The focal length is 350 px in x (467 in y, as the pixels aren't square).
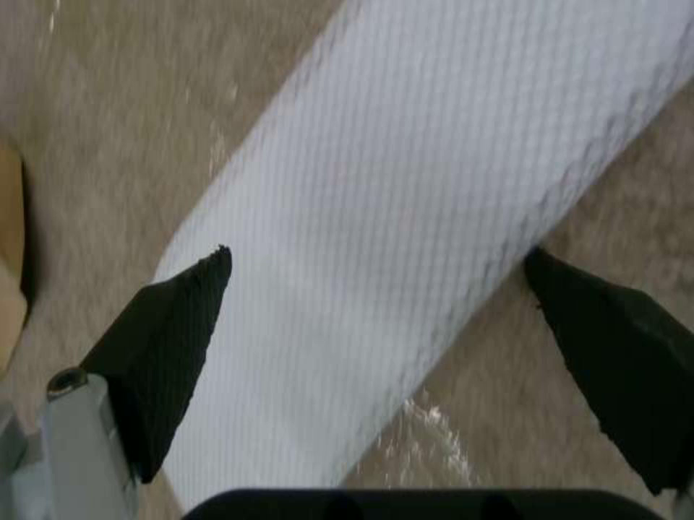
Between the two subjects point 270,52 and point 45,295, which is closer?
point 270,52

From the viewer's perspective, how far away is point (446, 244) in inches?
4.84

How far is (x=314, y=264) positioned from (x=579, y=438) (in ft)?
0.33

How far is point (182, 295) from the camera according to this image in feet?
0.30

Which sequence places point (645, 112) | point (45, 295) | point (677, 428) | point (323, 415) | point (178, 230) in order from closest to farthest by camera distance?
point (677, 428), point (645, 112), point (323, 415), point (178, 230), point (45, 295)

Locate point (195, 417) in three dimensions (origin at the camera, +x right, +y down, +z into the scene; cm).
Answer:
(-7.8, 6.0, 17.5)

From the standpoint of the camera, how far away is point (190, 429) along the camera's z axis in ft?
0.58

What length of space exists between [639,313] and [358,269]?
0.08 meters

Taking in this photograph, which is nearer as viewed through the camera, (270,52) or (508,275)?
(508,275)

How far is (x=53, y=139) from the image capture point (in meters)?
0.23

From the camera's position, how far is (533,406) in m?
0.12

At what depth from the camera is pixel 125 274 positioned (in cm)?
20.5

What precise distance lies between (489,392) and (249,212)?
0.362ft

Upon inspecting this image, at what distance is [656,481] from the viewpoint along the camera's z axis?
0.245 ft

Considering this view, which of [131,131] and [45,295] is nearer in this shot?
[131,131]

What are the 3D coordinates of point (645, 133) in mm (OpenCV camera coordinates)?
(87, -28, 104)

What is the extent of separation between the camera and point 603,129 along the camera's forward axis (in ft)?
0.35

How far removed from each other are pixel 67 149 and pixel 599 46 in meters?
0.29

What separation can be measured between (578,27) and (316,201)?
97 millimetres

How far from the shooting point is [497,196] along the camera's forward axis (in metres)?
0.12

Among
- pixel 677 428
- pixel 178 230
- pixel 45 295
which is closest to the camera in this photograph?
pixel 677 428

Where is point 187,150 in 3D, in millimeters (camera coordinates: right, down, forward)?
(-83, -41, 178)
